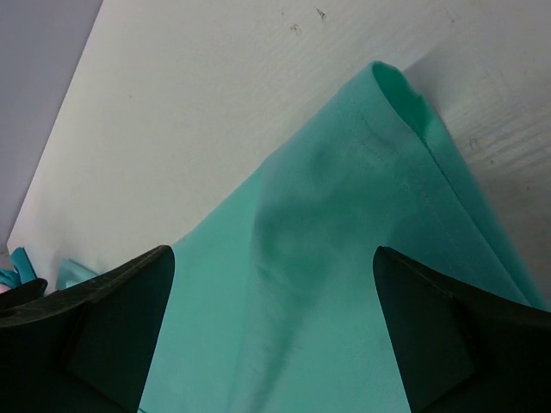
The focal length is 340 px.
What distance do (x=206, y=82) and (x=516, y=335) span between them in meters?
0.211

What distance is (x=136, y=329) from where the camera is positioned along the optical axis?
110 mm

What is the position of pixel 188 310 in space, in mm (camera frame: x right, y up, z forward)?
(-68, -84, 272)

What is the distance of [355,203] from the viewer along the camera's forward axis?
0.157 meters

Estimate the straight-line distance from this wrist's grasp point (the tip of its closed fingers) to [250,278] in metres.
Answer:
0.059

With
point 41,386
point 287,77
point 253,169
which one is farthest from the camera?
point 253,169

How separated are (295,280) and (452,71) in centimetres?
12.1

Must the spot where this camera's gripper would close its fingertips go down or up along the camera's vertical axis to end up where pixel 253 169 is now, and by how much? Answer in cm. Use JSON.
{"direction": "up", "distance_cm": 4.1}

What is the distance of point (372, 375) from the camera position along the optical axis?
169mm

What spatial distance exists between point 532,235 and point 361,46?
102mm

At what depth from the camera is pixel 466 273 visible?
0.438 ft

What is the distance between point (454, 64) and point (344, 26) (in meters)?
0.053

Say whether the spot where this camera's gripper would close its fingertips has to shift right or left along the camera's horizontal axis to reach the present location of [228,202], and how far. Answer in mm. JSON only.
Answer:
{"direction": "left", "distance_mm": 26}

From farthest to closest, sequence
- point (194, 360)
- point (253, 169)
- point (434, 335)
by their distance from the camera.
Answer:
point (194, 360), point (253, 169), point (434, 335)

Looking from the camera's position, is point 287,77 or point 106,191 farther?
point 106,191

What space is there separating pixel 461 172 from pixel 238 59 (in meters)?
0.138

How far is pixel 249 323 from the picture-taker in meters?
0.212

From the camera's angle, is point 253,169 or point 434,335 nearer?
point 434,335

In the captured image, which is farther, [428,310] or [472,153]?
[472,153]

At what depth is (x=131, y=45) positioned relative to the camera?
274 millimetres

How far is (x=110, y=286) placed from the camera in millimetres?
95

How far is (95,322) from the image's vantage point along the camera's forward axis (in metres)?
0.086

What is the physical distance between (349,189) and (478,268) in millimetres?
60

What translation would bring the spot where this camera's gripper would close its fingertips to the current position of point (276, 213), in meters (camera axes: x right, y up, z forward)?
(0.005, 0.014, 0.028)

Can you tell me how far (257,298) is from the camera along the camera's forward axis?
0.201 meters

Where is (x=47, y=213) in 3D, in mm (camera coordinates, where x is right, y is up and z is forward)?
(-338, -13, 501)

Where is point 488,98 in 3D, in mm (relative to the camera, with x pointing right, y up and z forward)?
(78, 39, 121)
